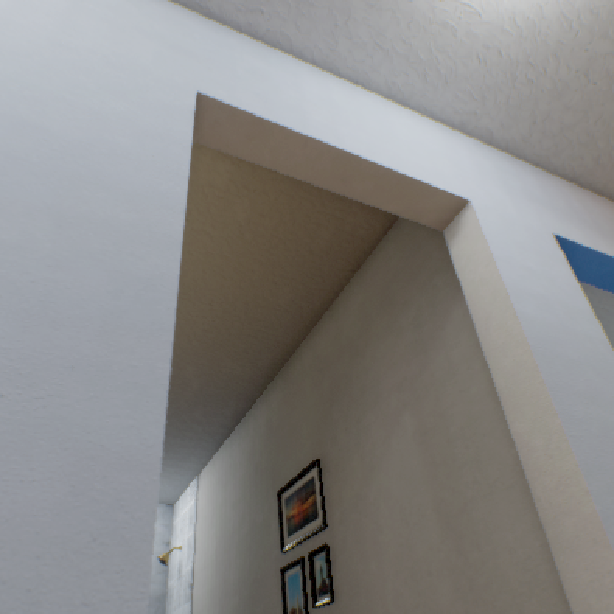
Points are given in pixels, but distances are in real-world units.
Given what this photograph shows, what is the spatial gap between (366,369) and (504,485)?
2.62 ft

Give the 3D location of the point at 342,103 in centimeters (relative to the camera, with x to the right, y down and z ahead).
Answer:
(9, -57, 153)

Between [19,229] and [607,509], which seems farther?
[607,509]

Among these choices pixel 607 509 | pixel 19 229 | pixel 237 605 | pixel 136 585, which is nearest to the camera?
pixel 136 585

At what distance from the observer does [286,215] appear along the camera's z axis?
6.52 ft

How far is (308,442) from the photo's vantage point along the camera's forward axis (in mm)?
2235

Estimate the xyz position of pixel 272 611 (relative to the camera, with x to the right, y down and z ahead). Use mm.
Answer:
(-156, 1400, 2110)

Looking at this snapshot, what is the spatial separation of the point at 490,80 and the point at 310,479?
5.23 ft

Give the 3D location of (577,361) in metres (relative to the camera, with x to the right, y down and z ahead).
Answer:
(0.63, 0.14, 1.22)

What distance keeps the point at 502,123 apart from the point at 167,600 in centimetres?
399

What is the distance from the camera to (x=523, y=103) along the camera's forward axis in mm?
1755

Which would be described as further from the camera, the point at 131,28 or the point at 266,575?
the point at 266,575

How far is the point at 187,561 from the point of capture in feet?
11.4

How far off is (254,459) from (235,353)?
664 mm

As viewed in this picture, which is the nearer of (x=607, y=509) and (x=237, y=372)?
(x=607, y=509)

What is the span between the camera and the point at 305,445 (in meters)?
2.25

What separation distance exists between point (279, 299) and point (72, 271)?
5.35ft

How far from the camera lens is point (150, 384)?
657mm

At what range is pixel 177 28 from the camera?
1.35 meters

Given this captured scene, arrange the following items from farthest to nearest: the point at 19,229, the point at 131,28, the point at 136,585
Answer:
the point at 131,28, the point at 19,229, the point at 136,585

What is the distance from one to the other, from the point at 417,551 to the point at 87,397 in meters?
1.19

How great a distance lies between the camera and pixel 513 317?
1.23 m

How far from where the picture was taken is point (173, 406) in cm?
298
